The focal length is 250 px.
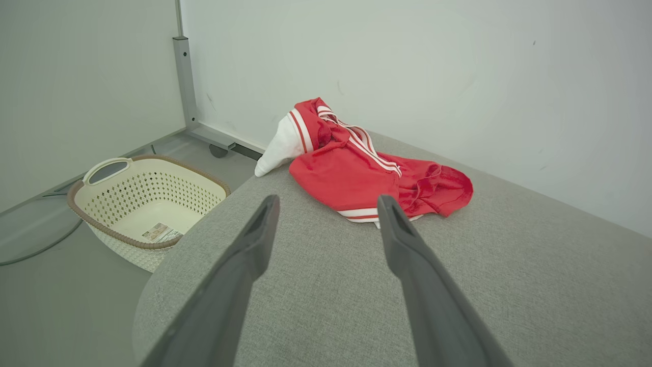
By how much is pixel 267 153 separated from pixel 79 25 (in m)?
0.57

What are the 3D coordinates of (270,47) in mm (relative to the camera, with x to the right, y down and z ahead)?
(-153, -363, 700)

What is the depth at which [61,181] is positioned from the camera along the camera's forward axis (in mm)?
591

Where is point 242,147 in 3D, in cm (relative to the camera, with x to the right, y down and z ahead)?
(-30.5, -10.5, 92.5)

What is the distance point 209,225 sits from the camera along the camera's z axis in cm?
29.3

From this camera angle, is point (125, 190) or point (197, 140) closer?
point (125, 190)

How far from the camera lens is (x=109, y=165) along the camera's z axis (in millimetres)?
603

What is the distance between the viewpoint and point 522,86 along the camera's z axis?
53.2cm

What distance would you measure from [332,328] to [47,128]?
74.8 centimetres

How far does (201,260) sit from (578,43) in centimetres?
75.1

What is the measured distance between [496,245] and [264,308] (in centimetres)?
28.0

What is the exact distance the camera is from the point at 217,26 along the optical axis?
0.73m

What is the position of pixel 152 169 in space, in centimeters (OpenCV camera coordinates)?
(-45.9, -1.5, 65.3)

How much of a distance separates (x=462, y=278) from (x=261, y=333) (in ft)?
0.69

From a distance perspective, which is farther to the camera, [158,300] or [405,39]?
[405,39]

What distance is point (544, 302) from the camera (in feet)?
0.82

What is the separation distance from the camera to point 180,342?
0.05 metres

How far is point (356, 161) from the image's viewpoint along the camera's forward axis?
0.33m

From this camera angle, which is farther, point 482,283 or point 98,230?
point 98,230

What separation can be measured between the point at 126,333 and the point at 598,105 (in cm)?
106.3

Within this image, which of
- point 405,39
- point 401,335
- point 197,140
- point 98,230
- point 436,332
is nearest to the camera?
point 436,332

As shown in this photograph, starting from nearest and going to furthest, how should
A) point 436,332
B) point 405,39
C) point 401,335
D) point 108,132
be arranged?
1. point 436,332
2. point 401,335
3. point 405,39
4. point 108,132

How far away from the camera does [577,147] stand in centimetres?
54.7
